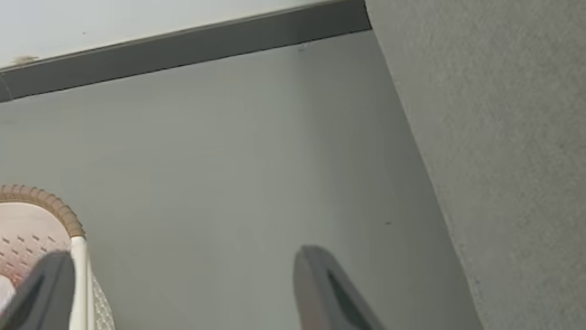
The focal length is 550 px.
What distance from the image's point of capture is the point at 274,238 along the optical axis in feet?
1.622

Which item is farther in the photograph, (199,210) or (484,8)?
(199,210)

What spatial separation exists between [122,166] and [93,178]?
0.032m

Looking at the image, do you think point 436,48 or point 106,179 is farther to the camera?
point 106,179

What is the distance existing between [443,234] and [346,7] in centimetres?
25.5

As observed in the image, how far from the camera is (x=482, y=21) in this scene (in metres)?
0.288

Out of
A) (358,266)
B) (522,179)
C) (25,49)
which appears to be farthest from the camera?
(25,49)

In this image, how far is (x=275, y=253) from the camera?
485 mm

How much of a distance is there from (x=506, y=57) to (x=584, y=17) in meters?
0.045

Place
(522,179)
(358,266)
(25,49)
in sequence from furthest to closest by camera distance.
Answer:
(25,49), (358,266), (522,179)

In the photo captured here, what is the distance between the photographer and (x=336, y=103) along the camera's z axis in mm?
586

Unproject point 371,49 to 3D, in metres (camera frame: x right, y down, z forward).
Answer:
(0.076, -0.116, 0.630)

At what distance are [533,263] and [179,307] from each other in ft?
0.932

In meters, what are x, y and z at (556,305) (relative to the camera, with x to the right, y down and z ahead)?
(0.101, 0.056, 0.243)

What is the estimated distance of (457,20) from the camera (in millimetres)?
310

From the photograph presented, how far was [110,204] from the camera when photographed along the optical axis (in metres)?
0.522

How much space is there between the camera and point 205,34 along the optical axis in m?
0.607

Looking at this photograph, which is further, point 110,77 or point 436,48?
point 110,77

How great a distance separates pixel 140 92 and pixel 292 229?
24.4 centimetres

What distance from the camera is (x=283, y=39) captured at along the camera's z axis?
2.070ft

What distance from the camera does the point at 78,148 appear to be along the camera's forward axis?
0.568 m

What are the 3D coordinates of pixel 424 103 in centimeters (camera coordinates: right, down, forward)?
(7.6, -3.5, 37.3)

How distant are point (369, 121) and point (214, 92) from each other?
16.0cm
